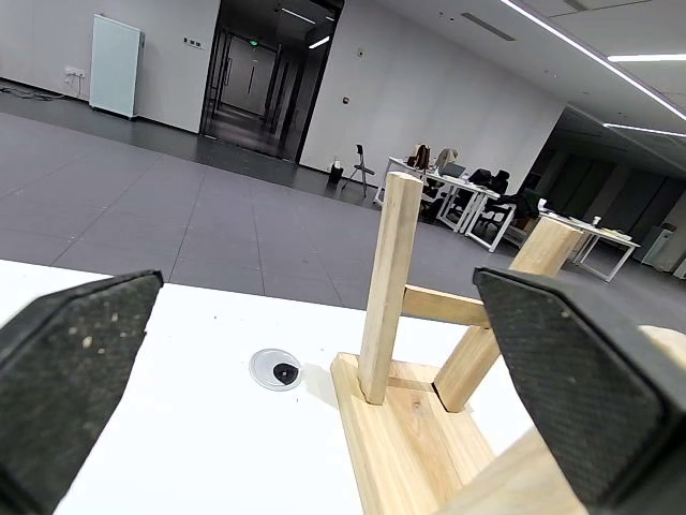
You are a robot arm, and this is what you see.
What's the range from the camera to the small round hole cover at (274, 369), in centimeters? 33.9 cm.
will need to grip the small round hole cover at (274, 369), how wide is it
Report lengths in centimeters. 5.3 cm.
